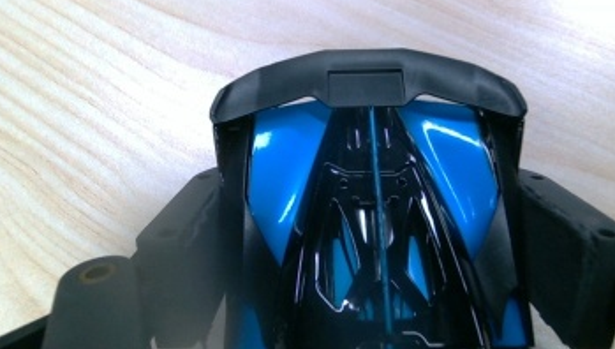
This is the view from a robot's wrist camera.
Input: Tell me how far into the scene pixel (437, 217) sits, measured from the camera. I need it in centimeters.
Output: I'd estimate 7.1 centimeters.
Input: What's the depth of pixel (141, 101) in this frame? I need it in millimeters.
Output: Somewhere near 127 millimeters.
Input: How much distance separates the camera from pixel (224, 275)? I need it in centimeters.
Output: I'd say 7.9 centimeters.
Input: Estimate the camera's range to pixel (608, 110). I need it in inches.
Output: 4.4 inches or so.
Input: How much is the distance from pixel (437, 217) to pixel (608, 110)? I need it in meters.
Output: Straight line: 0.085 meters.
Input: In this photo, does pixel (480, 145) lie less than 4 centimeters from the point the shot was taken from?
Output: No
